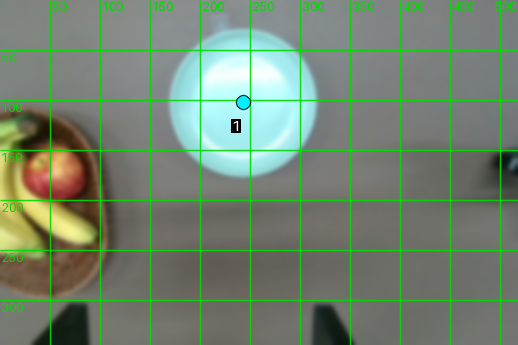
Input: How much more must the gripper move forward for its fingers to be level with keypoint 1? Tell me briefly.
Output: 38.3 cm.
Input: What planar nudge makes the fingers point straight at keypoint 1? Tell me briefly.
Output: About 3.4 cm right and 12.1 cm up.
